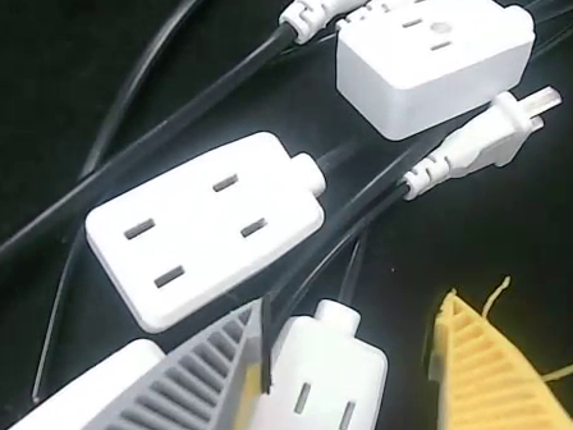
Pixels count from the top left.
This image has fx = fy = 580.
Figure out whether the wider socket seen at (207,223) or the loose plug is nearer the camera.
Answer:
The wider socket
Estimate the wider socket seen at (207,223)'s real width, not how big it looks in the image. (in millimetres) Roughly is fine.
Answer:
About 30 mm
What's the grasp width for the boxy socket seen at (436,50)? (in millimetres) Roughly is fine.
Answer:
About 32 mm
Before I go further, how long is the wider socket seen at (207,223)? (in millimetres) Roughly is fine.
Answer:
About 57 mm
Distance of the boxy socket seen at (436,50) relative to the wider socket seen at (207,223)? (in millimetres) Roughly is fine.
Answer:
About 72 mm
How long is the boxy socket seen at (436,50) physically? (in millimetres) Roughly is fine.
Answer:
About 53 mm
